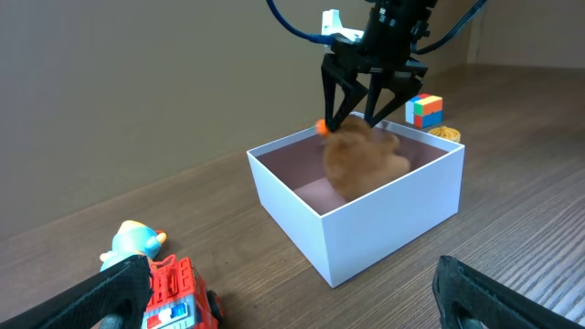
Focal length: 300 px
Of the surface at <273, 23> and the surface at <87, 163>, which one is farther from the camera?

the surface at <273, 23>

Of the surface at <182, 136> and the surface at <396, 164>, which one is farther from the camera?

the surface at <182, 136>

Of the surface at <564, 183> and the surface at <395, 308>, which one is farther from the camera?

the surface at <564, 183>

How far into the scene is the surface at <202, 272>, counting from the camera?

34.8 cm

